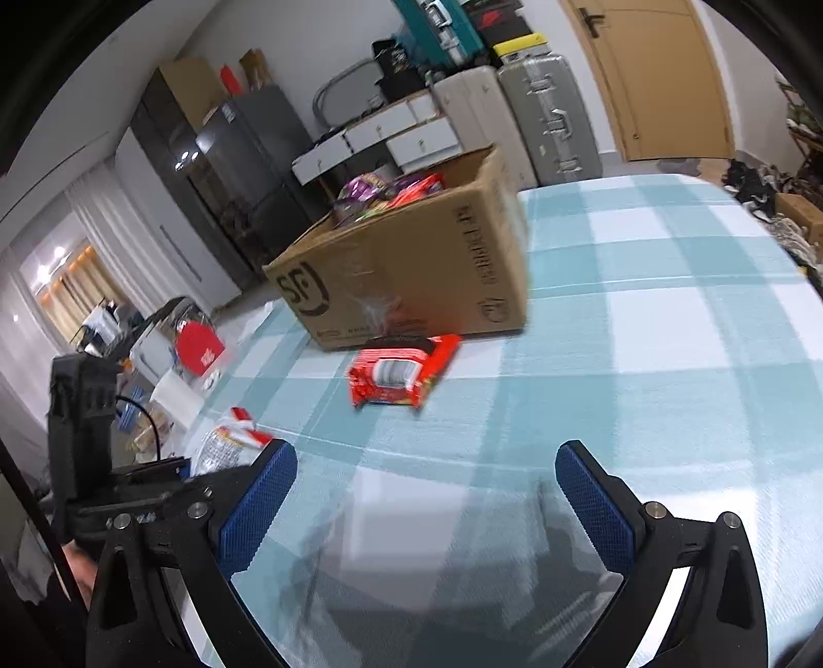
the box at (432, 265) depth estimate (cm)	18.9
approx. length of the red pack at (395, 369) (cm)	6.8
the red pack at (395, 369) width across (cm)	4.8
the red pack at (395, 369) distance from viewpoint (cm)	20.1
